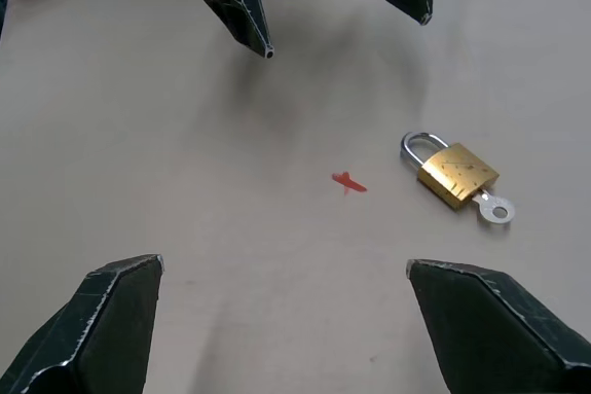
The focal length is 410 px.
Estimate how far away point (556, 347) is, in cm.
6.0
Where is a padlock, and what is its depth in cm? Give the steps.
Location: (454, 174)
Edge pixels: (404, 136), (512, 218)
Size in pixels = √((512 − 404)² + (218 − 136)²) = 136 px
Actual size ≈ 5.7 cm
Depth = focal length × actual size ÷ size in pixels = 410 × 5.7 ÷ 136 = 17.2 cm
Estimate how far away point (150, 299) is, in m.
0.093
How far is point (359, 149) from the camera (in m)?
0.186
